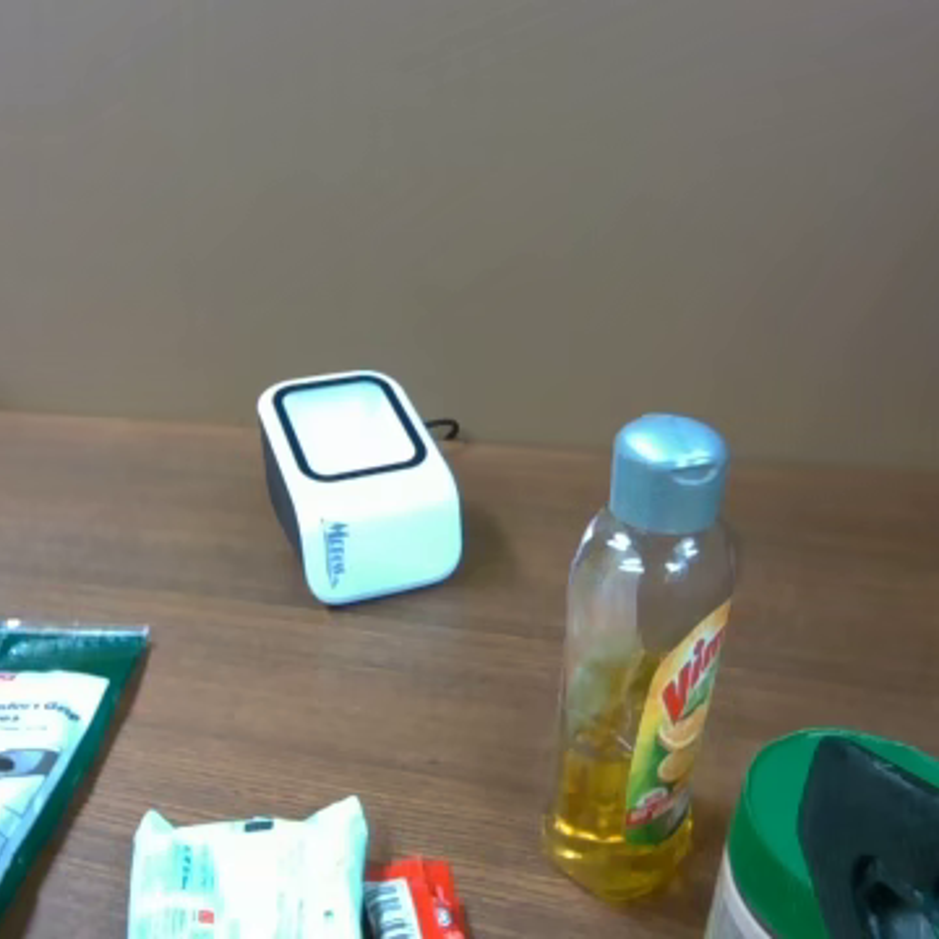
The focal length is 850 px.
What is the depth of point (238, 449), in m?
0.632
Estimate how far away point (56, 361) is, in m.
0.691
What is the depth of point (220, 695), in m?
0.386
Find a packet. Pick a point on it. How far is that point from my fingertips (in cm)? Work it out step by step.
Where the fingertips would meet: at (391, 778), depth ≈ 9.5 cm
Packet: at (254, 877), depth ≈ 27.0 cm
Ahead = object depth - fingertip depth = 27.0 - 9.5 = 17.5 cm
Right of the fingertips ≈ -4.4 cm
Down from the fingertips ≈ 9.7 cm
Distance = √(ahead² + right² + down²) = √(17.5² + (-4.4)² + 9.7²) = 20.5 cm
